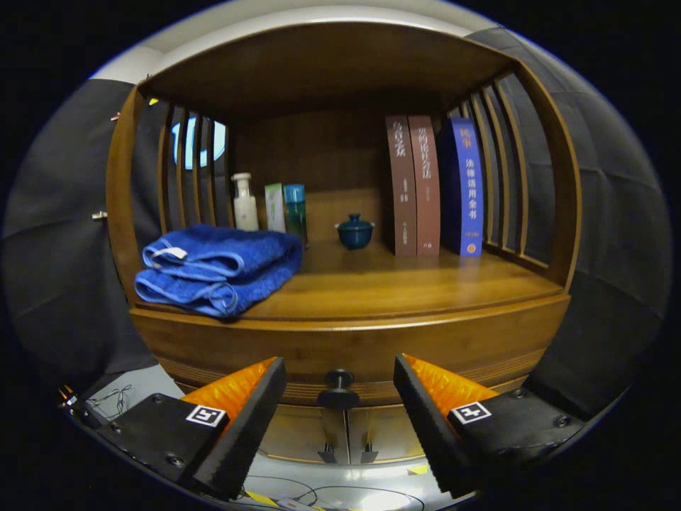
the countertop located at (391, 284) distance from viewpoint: 25.6 cm
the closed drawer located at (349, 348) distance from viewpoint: 18.5 cm
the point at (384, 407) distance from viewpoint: 19.4 cm
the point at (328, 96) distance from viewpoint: 38.5 cm
